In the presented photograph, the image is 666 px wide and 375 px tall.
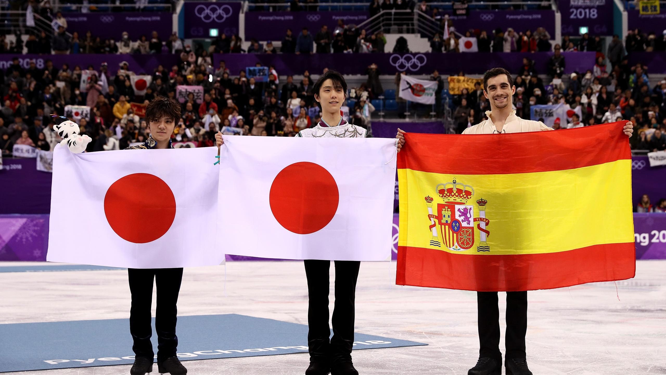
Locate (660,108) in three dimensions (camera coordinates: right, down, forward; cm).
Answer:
(939, -226, 2211)

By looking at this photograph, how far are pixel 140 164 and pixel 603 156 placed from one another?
11.0 feet

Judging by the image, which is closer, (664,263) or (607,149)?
(607,149)

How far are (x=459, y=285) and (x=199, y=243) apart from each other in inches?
74.7

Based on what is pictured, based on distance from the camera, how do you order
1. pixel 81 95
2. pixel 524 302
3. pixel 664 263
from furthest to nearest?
pixel 81 95, pixel 664 263, pixel 524 302

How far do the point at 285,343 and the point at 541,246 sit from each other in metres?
2.45

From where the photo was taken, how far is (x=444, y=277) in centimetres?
548

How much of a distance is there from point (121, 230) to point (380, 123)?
57.2ft

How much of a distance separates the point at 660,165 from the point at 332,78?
52.8 ft

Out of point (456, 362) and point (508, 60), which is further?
point (508, 60)

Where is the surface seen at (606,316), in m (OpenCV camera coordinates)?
(2.97, 1.40, 8.38)

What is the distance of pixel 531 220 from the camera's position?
214 inches

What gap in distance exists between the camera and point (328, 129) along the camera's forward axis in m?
5.58

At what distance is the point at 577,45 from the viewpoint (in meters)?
26.6

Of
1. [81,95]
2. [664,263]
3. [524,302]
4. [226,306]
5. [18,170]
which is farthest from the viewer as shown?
[81,95]

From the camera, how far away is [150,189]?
5.65 metres

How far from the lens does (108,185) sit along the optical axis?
572 centimetres

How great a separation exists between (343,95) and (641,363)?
2.99 m

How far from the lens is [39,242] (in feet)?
52.6

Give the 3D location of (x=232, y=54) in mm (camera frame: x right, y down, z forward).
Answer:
(-3162, -4165, 24203)

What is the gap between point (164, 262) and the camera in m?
5.40

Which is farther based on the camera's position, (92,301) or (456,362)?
(92,301)

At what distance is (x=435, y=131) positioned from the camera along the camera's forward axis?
72.9 ft
